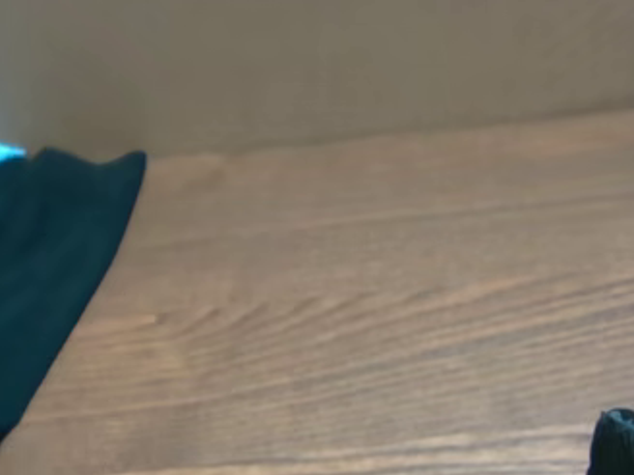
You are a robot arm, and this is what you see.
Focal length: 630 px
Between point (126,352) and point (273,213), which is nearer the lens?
point (126,352)
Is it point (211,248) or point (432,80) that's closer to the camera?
point (211,248)
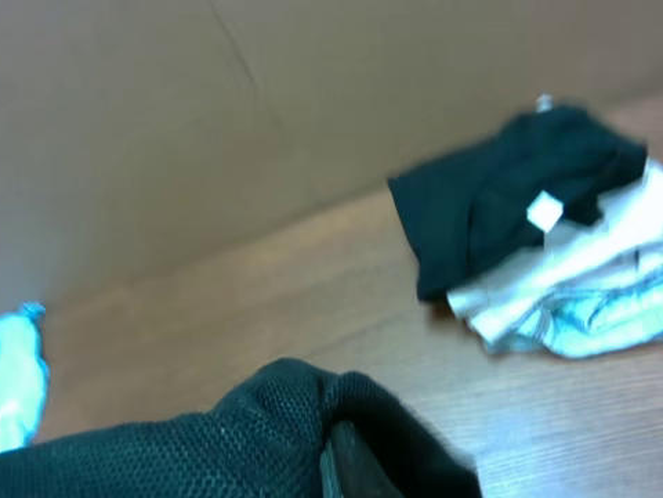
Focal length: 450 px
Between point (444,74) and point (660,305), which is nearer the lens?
point (660,305)
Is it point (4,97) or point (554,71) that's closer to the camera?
point (4,97)
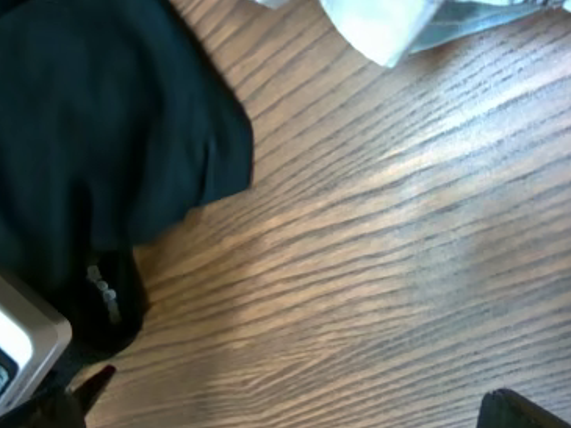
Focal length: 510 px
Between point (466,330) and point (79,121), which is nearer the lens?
point (466,330)
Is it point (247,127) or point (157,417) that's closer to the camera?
point (247,127)
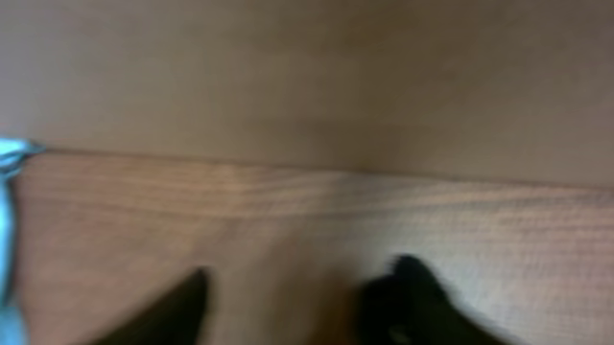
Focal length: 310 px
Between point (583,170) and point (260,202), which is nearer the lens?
point (583,170)
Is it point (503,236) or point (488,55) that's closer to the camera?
point (488,55)
